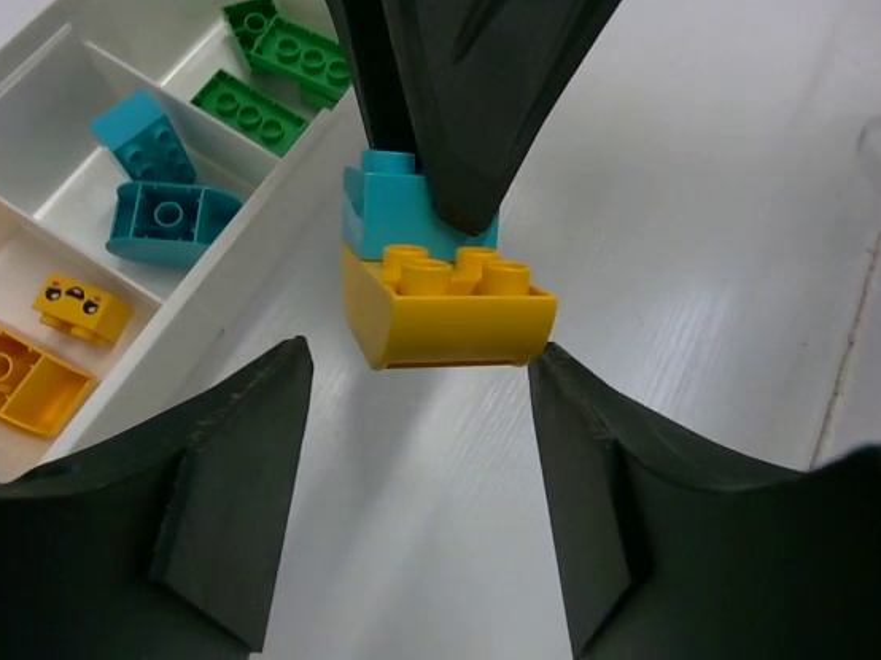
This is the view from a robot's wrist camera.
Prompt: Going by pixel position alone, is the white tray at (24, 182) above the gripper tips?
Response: Yes.

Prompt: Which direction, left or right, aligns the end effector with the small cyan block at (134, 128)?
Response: I'm going with left.

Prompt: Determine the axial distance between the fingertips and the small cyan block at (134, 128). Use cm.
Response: Roughly 16.2cm.

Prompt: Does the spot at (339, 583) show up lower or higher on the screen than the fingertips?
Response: In the image, the spot at (339, 583) appears lower than the fingertips.

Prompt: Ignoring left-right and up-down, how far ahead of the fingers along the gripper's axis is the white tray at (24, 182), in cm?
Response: Around 16.5cm forward.

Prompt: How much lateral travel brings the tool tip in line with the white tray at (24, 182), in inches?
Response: 8.3in to the left, approximately.

